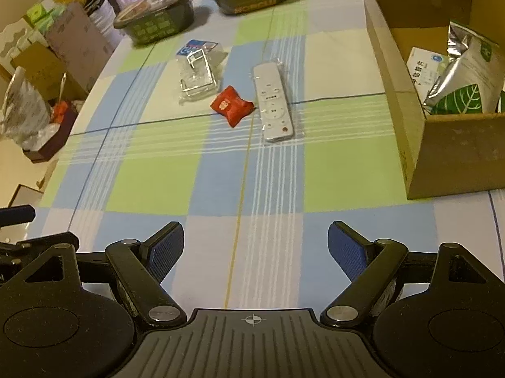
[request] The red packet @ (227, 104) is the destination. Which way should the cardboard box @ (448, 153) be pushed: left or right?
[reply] Left.
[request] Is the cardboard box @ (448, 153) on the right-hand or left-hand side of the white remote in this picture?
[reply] Right.
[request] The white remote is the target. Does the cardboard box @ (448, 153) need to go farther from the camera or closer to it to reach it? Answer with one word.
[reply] Farther.
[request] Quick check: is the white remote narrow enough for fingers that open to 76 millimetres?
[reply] Yes.
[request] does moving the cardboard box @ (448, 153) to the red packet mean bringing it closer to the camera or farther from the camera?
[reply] Farther.
